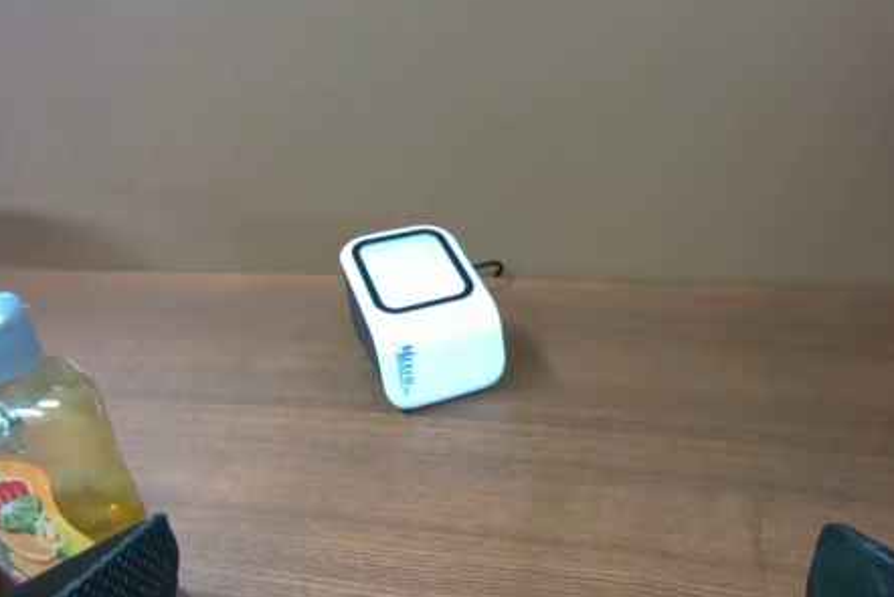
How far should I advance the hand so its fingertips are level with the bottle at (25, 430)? 13.0 centimeters
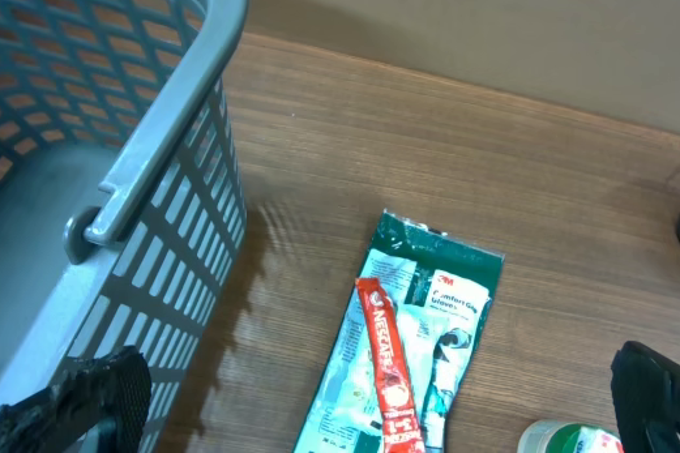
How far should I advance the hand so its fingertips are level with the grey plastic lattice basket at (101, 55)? 30.0 centimeters
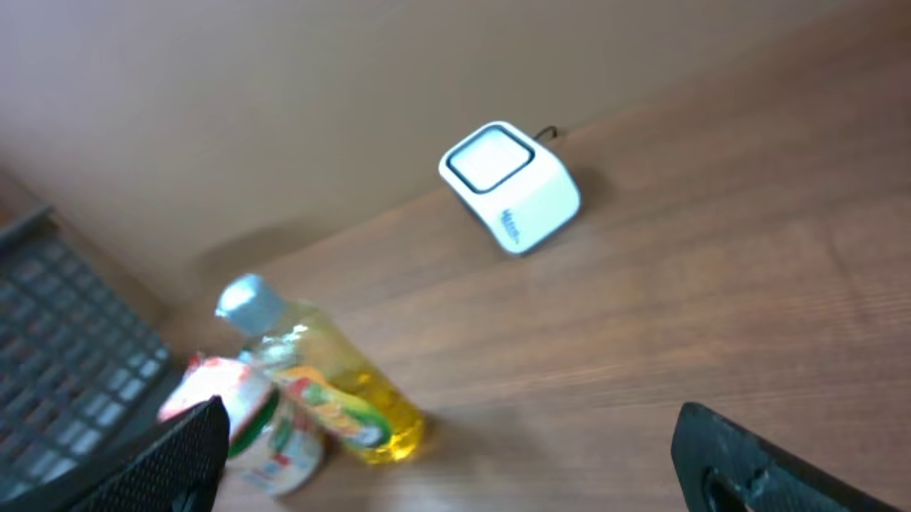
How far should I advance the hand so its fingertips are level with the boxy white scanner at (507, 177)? 35.3 centimeters
